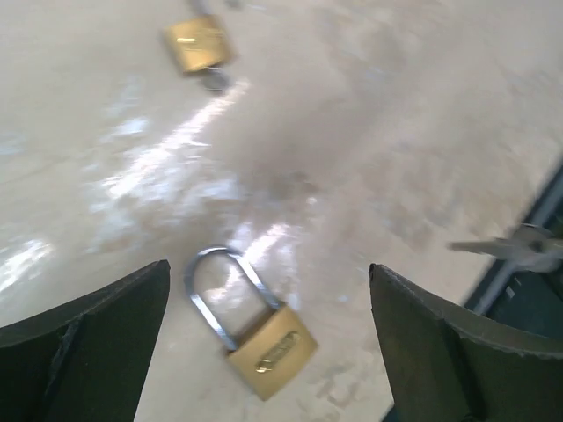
the key at pixel (532, 248) lateral position vs fingertips:
right 9.7 centimetres
the brass padlock at pixel (198, 41) sideways correction:
left 5.0 centimetres
the steel shackle horizontal side vs hand:
left
